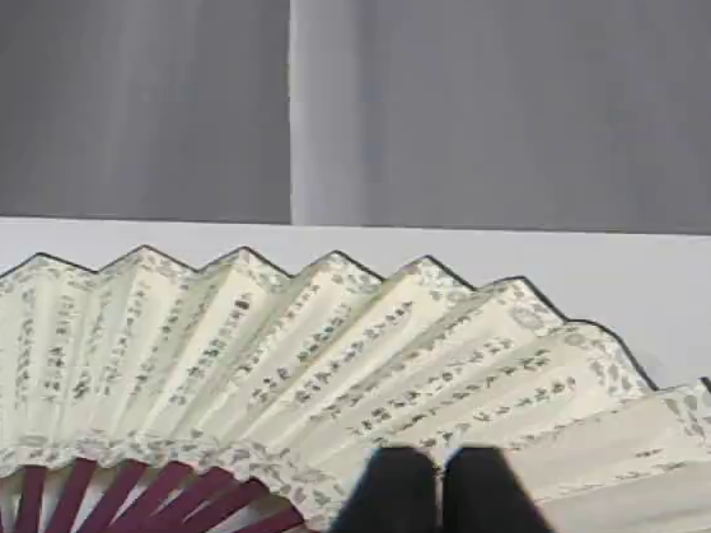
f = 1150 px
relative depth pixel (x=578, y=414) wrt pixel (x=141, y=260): -14 centimeters
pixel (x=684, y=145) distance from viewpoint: 140 centimeters
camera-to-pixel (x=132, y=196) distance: 149 centimeters
